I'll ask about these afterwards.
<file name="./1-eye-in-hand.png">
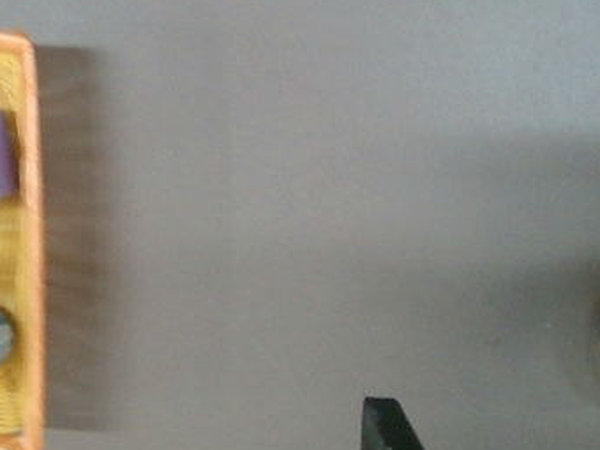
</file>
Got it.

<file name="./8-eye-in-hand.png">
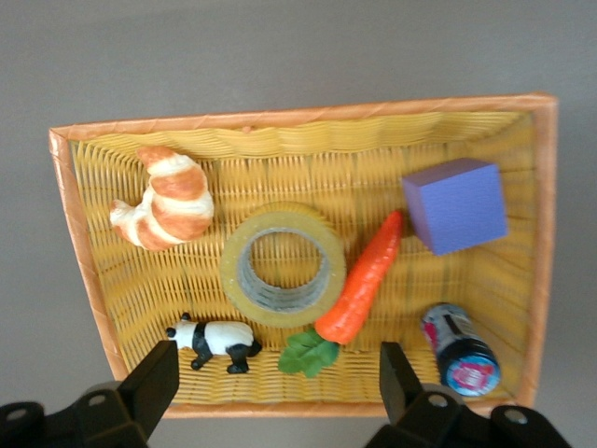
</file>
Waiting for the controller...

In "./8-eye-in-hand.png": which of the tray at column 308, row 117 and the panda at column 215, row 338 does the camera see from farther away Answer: panda
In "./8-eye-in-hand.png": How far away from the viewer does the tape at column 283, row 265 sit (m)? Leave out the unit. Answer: 0.375
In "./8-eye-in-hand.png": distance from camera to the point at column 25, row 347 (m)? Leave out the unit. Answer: 0.420
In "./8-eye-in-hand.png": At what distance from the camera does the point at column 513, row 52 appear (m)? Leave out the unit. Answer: 0.314
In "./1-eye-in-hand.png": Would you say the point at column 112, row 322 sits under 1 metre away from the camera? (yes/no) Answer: yes
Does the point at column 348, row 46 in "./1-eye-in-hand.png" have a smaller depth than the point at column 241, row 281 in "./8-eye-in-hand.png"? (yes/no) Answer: no
